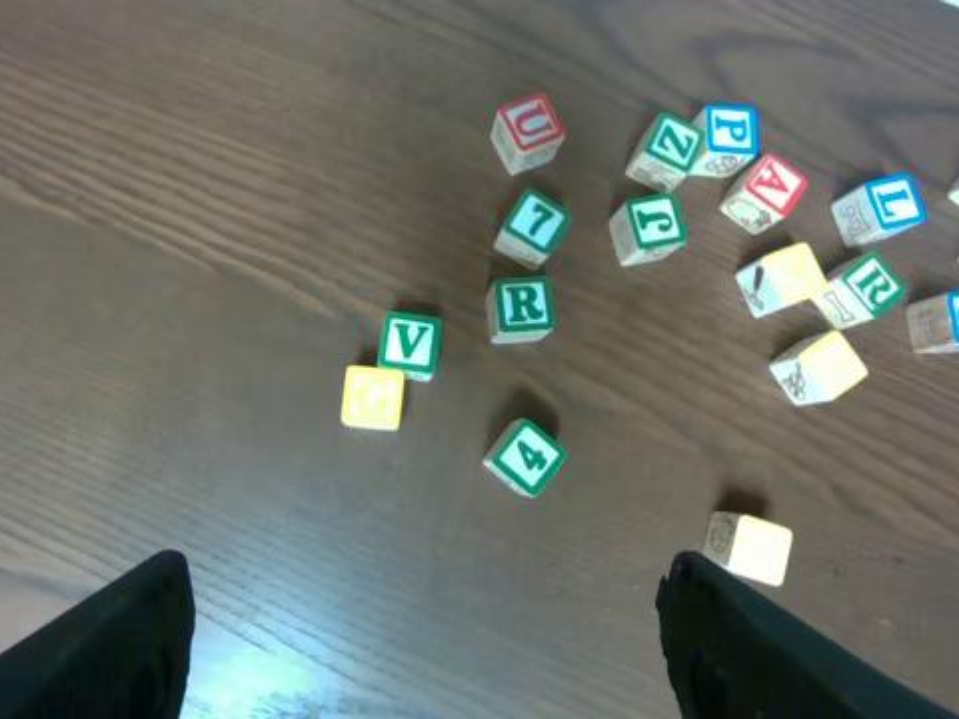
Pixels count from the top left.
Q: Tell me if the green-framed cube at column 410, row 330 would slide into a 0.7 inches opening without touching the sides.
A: Nope
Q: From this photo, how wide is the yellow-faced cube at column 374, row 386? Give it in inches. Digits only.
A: 1.2
